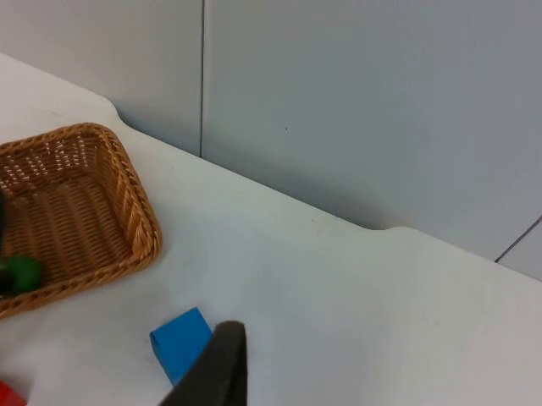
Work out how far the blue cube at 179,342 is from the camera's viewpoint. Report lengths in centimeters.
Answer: About 47 cm from the camera.
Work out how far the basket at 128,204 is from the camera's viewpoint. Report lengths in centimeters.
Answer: About 55 cm from the camera.
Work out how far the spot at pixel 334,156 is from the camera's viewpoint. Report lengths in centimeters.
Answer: About 60 cm from the camera.
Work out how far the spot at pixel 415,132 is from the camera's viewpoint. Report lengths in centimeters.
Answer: About 52 cm from the camera.
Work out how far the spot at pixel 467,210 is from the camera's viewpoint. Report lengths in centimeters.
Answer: About 58 cm from the camera.
